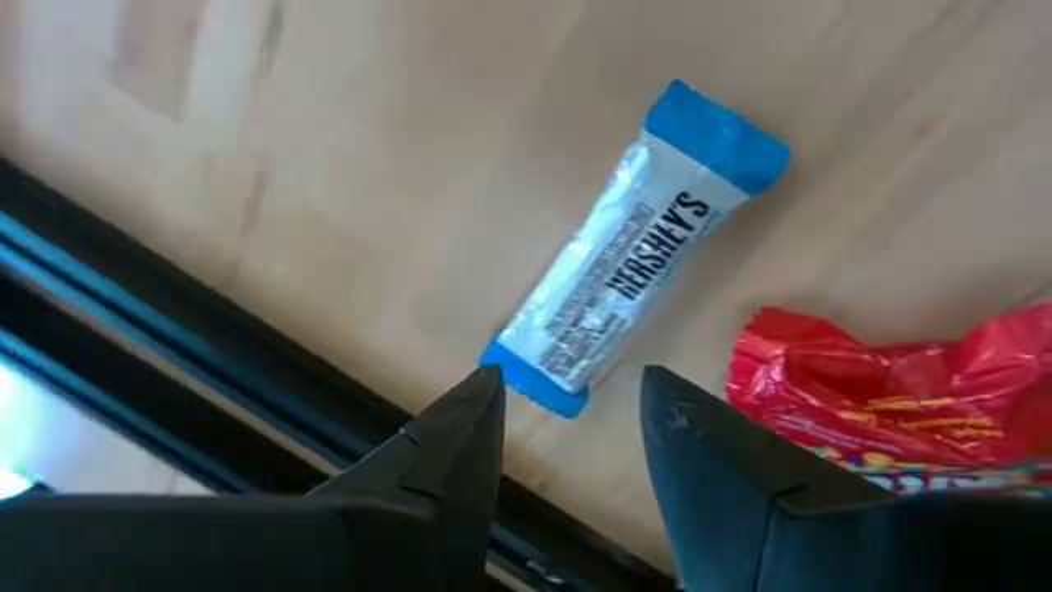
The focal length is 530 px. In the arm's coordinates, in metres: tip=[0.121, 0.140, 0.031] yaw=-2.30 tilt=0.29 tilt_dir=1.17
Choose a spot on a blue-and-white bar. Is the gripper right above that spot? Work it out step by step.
Blue-and-white bar: pixel (633, 247)
Where the gripper would land: (604, 318)
Gap right in the image ≈ 0.006 m
Gap up in the image ≈ 0.020 m
Image right, in the arm's axes = (cos(yaw), sin(yaw)) = (cos(-2.30), sin(-2.30)) = (-0.666, -0.746)
Image up, in the arm's axes = (-sin(yaw), cos(yaw)) = (0.746, -0.666)
Move = gap right * image right + gap up * image up = 0.006 * (-0.666, -0.746) + 0.020 * (0.746, -0.666) = (0.011, -0.018) m
Goal = tip + move = (0.121, 0.140) + (0.011, -0.018) = (0.132, 0.122) m
Length of the move = sqrt(0.011^2 + (-0.018)^2) = 0.021 m
Lined up (within 0.02 m)? 0.021 >= 0.02, so no
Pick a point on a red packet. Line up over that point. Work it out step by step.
Red packet: pixel (898, 393)
Where the gripper would land: (604, 318)
Gap right in the image ≈ 0.070 m
Gap up in the image ≈ -0.010 m
Image right, in the arm's axes = (cos(yaw), sin(yaw)) = (cos(-2.30), sin(-2.30)) = (-0.666, -0.746)
Image up, in the arm's axes = (-sin(yaw), cos(yaw)) = (0.746, -0.666)
Move = gap right * image right + gap up * image up = 0.070 * (-0.666, -0.746) + (-0.010) * (0.746, -0.666) = (-0.054, -0.046) m
Goal = tip + move = (0.121, 0.140) + (-0.054, -0.046) = (0.067, 0.094) m
Length of the move = sqrt((-0.054)^2 + (-0.046)^2) = 0.071 m
Already lined up (within 0.02 m)? 0.071 >= 0.02, so no
